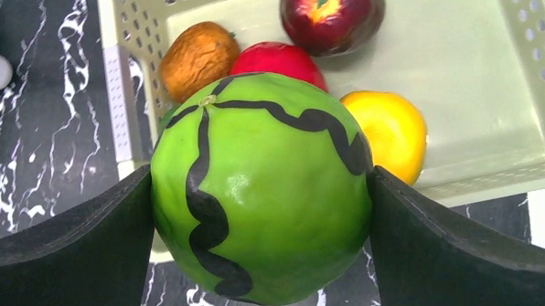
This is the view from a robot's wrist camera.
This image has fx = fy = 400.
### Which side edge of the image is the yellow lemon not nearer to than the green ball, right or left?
Left

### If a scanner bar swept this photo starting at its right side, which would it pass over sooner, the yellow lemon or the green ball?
The yellow lemon

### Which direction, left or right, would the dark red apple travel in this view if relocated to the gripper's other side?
Left

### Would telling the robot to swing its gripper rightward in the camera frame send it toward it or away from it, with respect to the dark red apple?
Toward it

